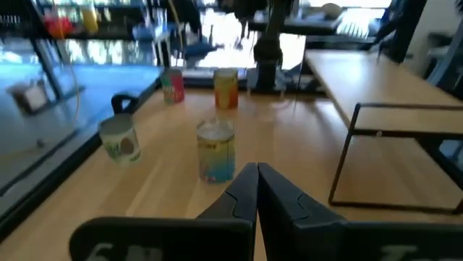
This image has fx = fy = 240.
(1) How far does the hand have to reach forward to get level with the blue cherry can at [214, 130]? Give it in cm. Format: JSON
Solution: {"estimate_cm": 27.9}
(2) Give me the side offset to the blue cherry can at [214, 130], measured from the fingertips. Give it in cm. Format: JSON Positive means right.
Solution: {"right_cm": -4.4}
